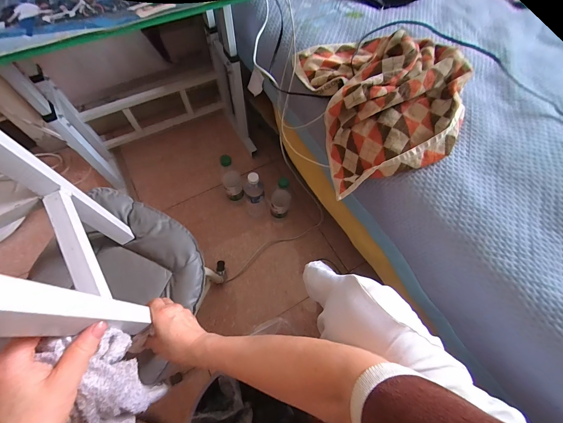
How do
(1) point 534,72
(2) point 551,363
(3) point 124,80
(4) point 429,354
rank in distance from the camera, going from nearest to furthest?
(4) point 429,354
(2) point 551,363
(1) point 534,72
(3) point 124,80

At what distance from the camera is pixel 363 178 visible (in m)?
0.500

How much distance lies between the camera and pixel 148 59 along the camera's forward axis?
94.9cm

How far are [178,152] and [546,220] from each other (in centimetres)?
109.1

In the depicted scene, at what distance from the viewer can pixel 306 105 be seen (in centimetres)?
63.6

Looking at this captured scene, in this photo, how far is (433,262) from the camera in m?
0.501

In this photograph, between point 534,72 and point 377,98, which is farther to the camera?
point 534,72

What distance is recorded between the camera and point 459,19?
66.3 cm

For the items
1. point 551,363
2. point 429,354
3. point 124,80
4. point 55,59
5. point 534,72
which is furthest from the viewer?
point 124,80

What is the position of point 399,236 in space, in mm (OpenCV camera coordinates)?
(245, 51, 546)

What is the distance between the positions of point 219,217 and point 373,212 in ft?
1.812

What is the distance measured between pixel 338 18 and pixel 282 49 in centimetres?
16.5

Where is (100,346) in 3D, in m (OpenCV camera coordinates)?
(-0.203, 0.152, 0.294)

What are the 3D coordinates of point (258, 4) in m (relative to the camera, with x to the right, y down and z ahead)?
(-0.061, -0.537, 0.683)

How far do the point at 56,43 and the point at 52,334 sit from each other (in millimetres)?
458

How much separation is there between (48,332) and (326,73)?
0.626 m

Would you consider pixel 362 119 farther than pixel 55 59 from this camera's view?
No

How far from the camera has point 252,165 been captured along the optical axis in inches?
40.82

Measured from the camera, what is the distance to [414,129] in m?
0.494

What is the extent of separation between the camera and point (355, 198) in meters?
0.625

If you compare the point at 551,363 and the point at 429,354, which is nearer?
the point at 429,354

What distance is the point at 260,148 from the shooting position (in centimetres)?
101.8

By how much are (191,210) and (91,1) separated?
60.6cm
